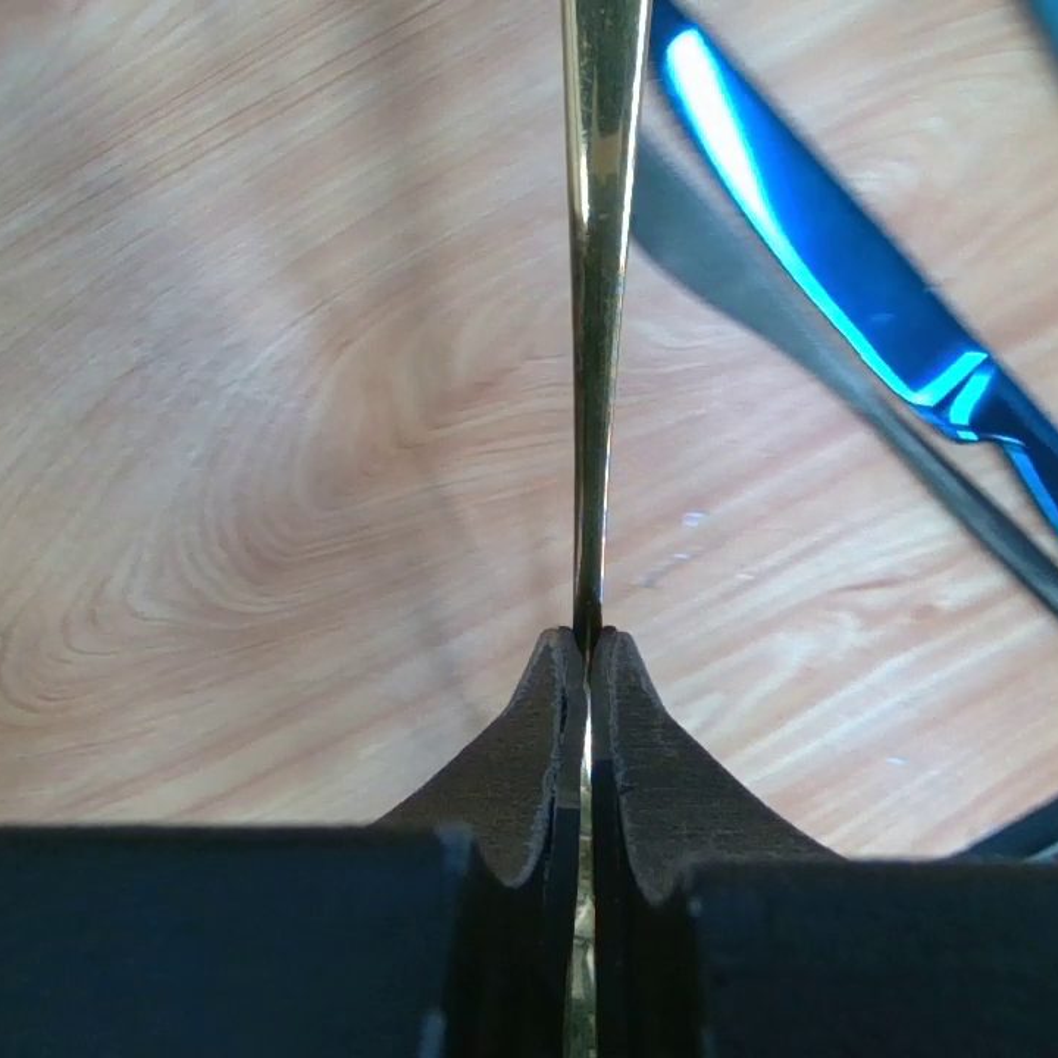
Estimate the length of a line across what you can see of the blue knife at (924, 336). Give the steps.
Real size ~ 2.0 cm
Edge pixels: (879, 377), (951, 313)
Size in the image = sqrt((951 - 879)**2 + (377 - 313)**2) = 96 px
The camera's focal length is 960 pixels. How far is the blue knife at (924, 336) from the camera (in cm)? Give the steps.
Distance = focal length * real size / size in the image = 960 * 2.0 / 96 = 20.0 cm
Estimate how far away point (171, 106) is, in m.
0.159
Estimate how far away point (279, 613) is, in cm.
19.3
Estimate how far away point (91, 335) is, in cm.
16.8
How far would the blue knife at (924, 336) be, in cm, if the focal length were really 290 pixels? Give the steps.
Distance = focal length * real size / size in the image = 290 * 2.0 / 96 = 6.0 cm
